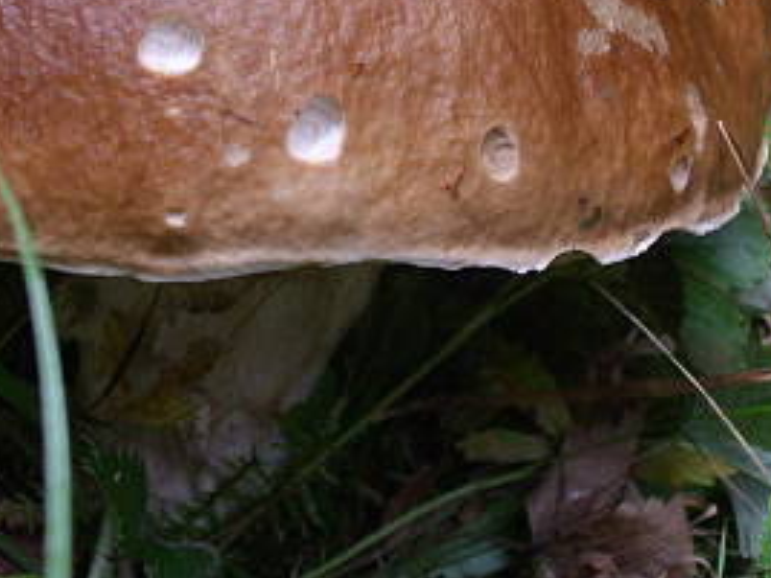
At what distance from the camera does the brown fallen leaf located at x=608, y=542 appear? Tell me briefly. In camera coordinates, the brown fallen leaf located at x=608, y=542 has a depth of 347 millimetres.
